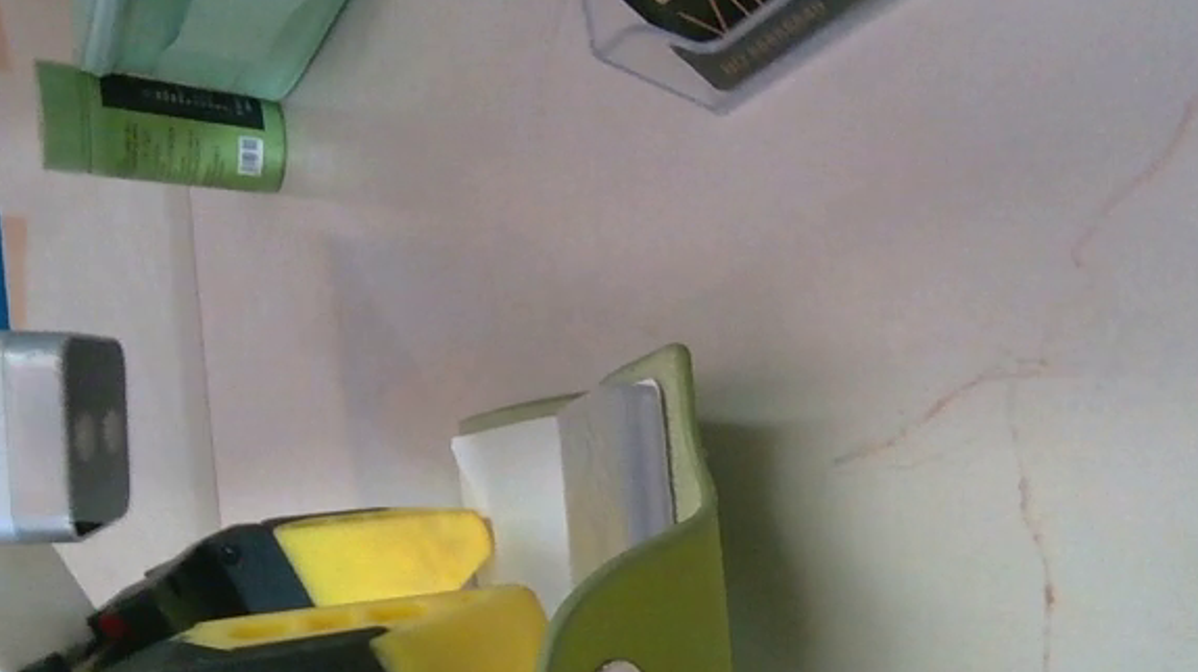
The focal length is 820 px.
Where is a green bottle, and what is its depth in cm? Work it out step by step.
Location: (130, 128)
Endpoints: (154, 181), (165, 83)
Size in pixels = sqrt((165 - 154)**2 + (181 - 83)**2) = 99 px
Real size ~ 4.7 cm
Depth = focal length * real size / size in pixels = 820 * 4.7 / 99 = 38.9 cm
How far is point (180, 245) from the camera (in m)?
0.695
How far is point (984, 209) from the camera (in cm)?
12.7
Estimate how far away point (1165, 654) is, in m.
0.111
